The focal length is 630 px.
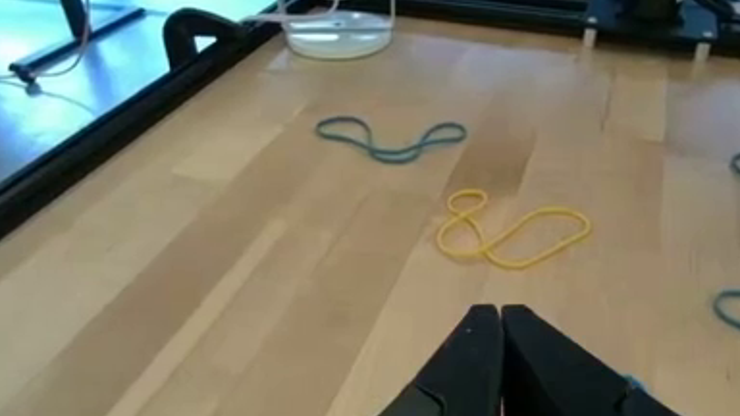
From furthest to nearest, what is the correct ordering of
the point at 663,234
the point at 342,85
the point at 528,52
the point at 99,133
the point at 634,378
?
the point at 528,52, the point at 342,85, the point at 99,133, the point at 663,234, the point at 634,378

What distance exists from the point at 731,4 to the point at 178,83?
559 millimetres

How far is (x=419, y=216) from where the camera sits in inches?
15.61

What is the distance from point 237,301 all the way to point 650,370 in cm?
21.4

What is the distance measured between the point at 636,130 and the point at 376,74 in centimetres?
23.1

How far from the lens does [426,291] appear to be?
340 mm

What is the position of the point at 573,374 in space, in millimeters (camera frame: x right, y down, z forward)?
(25, 21, 75)

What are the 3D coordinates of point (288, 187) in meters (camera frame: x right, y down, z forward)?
(-0.054, -0.013, 0.430)

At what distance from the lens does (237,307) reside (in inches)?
13.28

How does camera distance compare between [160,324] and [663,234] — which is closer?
[160,324]

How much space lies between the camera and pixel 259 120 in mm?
509

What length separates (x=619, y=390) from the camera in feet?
0.230

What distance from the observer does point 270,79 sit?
570mm

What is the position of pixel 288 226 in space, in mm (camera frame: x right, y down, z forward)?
(-50, 12, 395)

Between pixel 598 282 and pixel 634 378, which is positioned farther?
pixel 598 282

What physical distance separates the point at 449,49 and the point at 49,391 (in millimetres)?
459

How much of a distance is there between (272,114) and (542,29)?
30.5cm

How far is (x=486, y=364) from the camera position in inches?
3.11

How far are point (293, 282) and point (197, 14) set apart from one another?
0.348m

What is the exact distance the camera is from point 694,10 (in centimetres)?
60.4

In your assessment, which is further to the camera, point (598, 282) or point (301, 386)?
point (598, 282)

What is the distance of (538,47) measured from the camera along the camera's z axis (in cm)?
61.3

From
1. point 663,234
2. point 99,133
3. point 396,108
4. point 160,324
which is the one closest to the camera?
point 160,324
